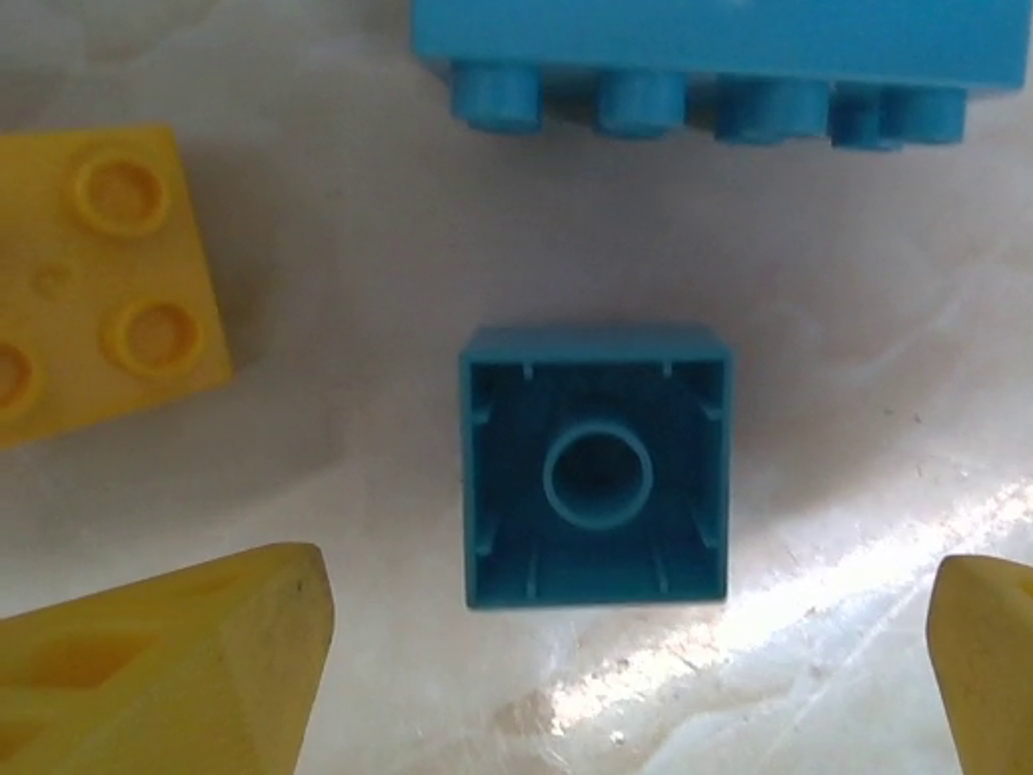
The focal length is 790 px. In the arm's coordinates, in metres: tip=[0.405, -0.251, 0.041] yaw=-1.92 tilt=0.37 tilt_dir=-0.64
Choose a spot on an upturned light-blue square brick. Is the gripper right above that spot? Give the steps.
Upturned light-blue square brick: at (596, 466)
Going straight down, the gripper lands at: (631, 582)
Error right in the image ~ -0.004 m
Error up in the image ~ 0.013 m
Image right, in the arm's axes = (cos(yaw), sin(yaw)) = (cos(-1.92), sin(-1.92)) = (-0.342, -0.940)
Image up, in the arm's axes = (-sin(yaw), cos(yaw)) = (0.940, -0.342)
Move = error right * image right + error up * image up = -0.004 * (-0.342, -0.940) + 0.013 * (0.940, -0.342) = (0.014, -0.001) m
Target = tip + move = (0.405, -0.251) + (0.014, -0.001) = (0.419, -0.252) m
Length of the move = sqrt(0.014**2 + (-0.001)**2) = 0.014 m
Lined up (within 0.02 m)? 0.014 < 0.02, so yes
